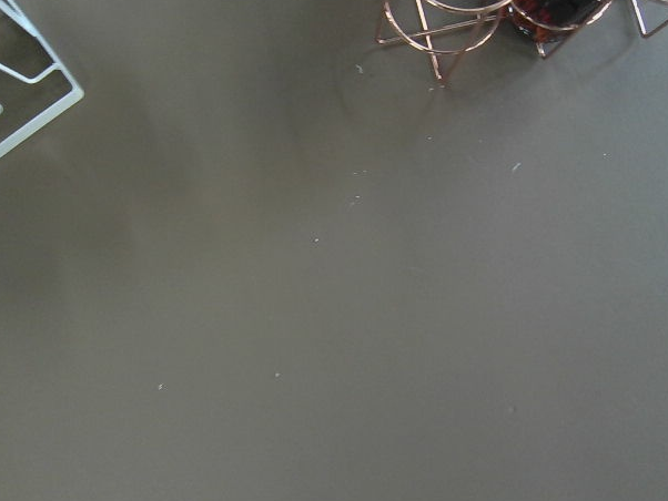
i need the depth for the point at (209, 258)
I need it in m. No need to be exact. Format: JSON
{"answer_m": 0.42}
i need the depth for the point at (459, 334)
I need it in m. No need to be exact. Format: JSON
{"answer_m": 0.42}
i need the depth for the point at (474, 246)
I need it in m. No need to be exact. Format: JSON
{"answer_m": 0.42}
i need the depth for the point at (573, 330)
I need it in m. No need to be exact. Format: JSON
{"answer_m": 0.42}
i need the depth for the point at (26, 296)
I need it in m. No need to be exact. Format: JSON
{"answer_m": 0.41}
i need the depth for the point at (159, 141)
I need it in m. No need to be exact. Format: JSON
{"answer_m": 0.42}
